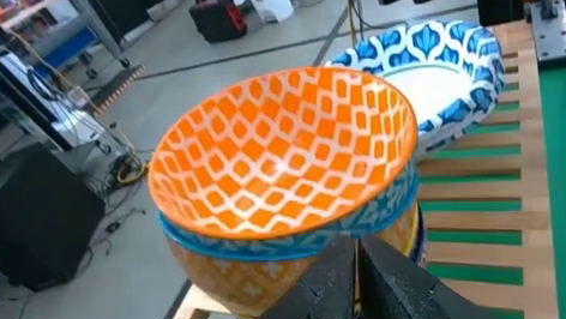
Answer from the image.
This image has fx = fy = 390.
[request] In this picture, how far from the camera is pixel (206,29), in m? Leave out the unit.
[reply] 4.062
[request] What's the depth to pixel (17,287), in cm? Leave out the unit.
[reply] 232.3
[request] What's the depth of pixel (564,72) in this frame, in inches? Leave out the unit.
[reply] 21.7
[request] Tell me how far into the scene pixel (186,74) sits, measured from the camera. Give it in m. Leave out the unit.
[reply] 3.747
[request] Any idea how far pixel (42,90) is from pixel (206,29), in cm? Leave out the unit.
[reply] 165.1
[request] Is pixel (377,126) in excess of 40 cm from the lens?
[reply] No
